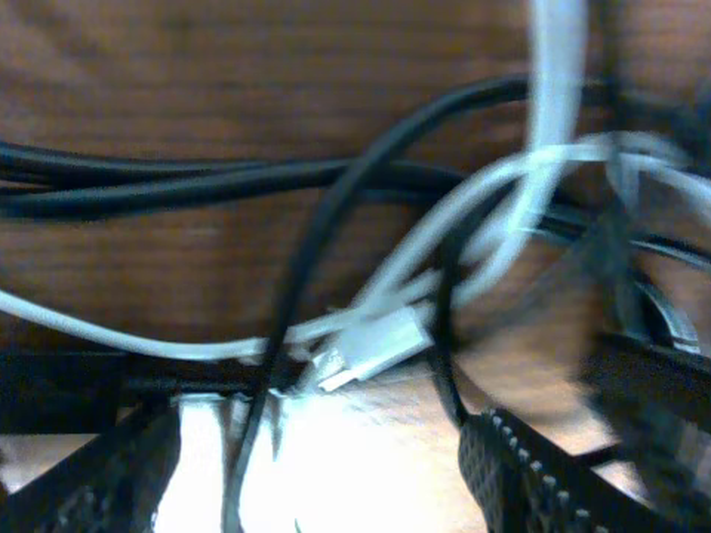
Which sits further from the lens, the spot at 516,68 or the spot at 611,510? The spot at 516,68.
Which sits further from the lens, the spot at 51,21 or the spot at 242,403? The spot at 242,403.
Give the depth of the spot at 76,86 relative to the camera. Roughly 7.6 cm.
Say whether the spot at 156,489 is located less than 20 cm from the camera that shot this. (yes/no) Yes.
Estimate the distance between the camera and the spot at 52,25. Roughly 7.3 cm.
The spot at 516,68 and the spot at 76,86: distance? Roughly 8.2 cm.
